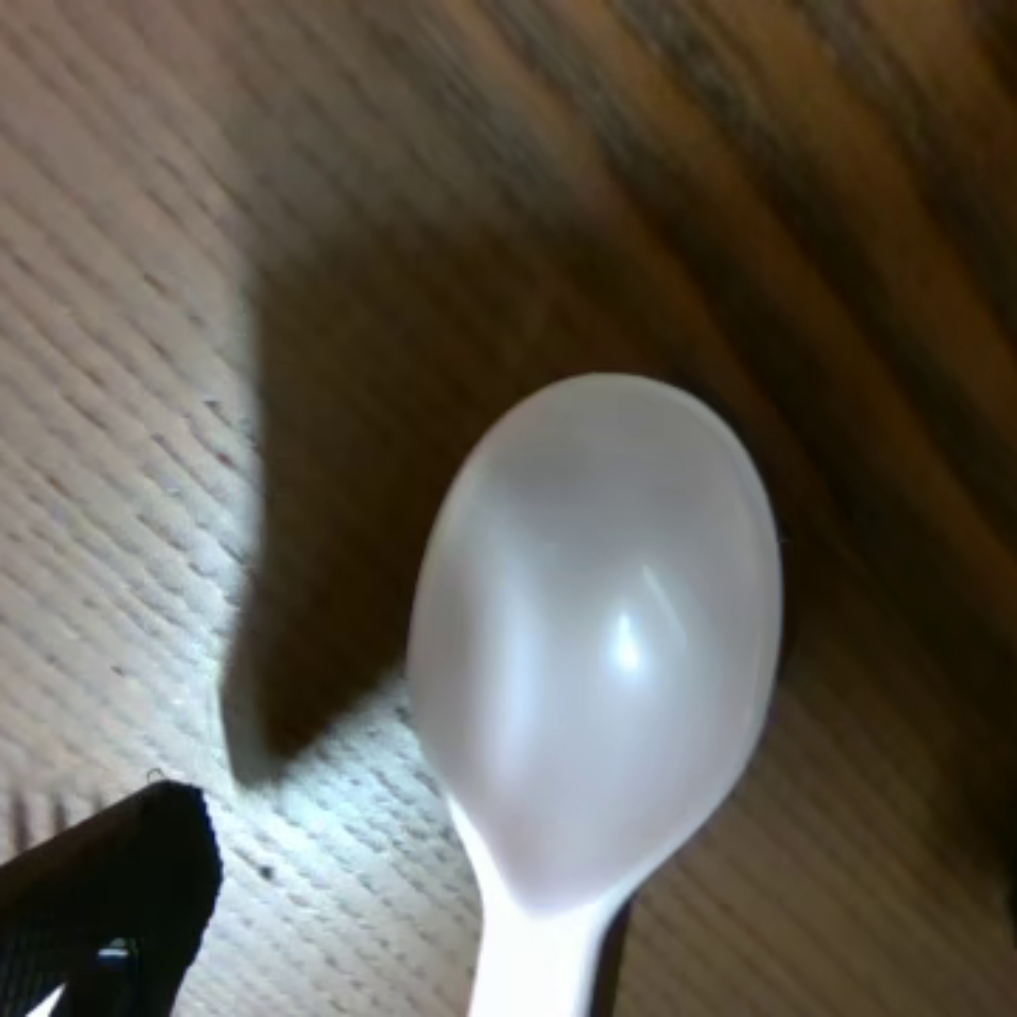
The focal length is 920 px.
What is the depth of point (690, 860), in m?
0.10
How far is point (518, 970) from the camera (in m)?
0.10
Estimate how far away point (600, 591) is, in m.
0.08
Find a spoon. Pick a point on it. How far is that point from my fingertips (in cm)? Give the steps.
Where the fingertips would meet: pixel (594, 835), depth ≈ 9.5 cm
Spoon: pixel (600, 597), depth ≈ 7.6 cm
Forward = object depth - fingertip depth = 7.6 - 9.5 = -1.9 cm
Right of the fingertips ≈ 0.1 cm
Down from the fingertips ≈ -2.7 cm
Straight-line distance = √(forward² + right² + down²) = √((-1.9)² + 0.1² + (-2.7)²) = 3.3 cm
